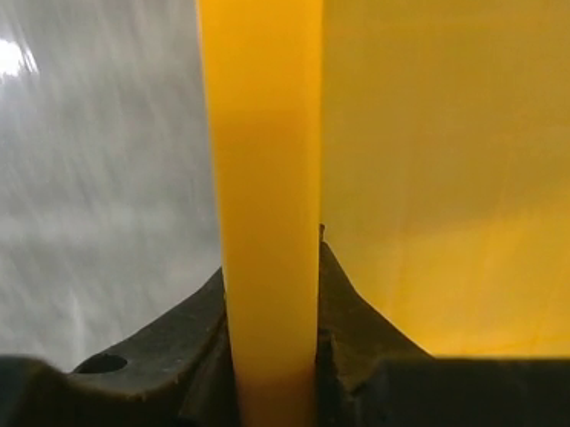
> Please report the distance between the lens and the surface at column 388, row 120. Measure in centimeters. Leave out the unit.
13.6
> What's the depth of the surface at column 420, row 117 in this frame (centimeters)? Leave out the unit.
13.7
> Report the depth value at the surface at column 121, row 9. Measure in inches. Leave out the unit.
4.5
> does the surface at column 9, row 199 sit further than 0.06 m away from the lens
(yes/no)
yes
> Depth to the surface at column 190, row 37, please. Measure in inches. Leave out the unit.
4.7
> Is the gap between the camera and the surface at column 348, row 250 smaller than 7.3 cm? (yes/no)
no
